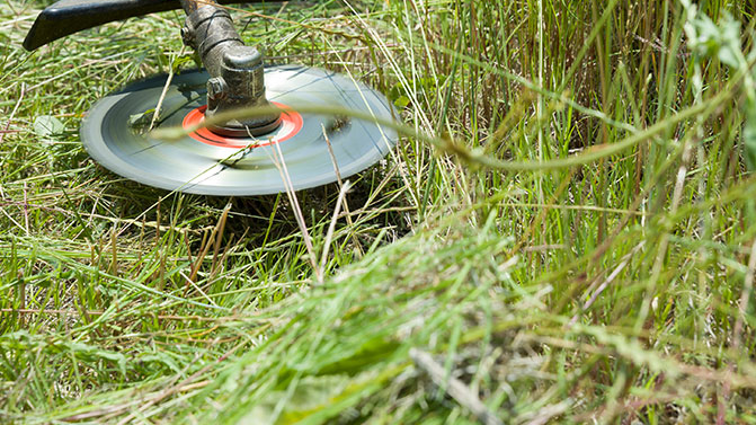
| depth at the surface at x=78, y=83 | 136.5 centimeters |
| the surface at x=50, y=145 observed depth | 122.7 centimeters |
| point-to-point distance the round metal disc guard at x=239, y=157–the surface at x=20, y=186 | 18.2 centimeters |
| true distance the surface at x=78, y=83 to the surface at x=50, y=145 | 14.8 centimeters |
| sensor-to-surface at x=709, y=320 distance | 95.4 centimeters |
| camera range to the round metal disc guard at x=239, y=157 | 115.7 centimeters |
